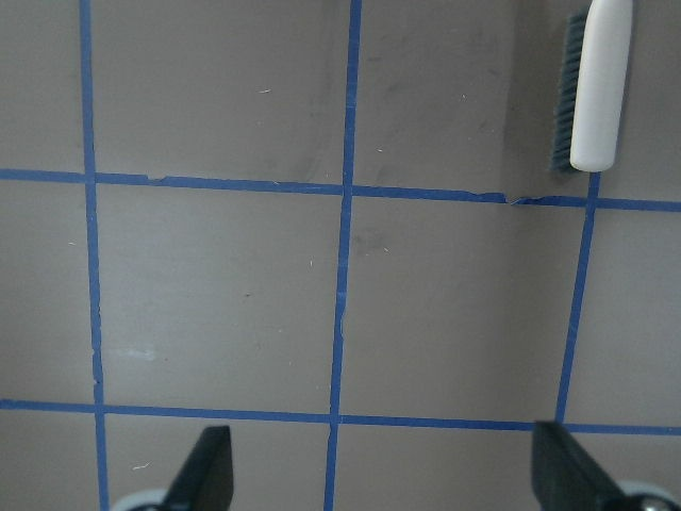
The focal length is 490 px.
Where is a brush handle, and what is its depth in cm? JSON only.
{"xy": [603, 61], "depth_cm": 39.9}
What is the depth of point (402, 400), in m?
0.515
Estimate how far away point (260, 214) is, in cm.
47.6
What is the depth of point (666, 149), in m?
0.467
